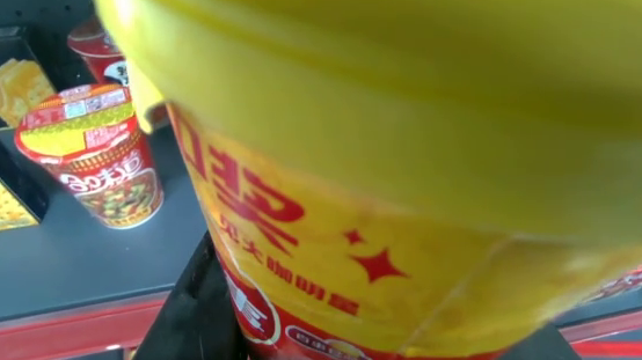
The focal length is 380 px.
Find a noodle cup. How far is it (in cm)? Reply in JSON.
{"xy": [95, 154], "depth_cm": 26.8}
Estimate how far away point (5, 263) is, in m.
0.328
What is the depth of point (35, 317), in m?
0.286
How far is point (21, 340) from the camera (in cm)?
29.8
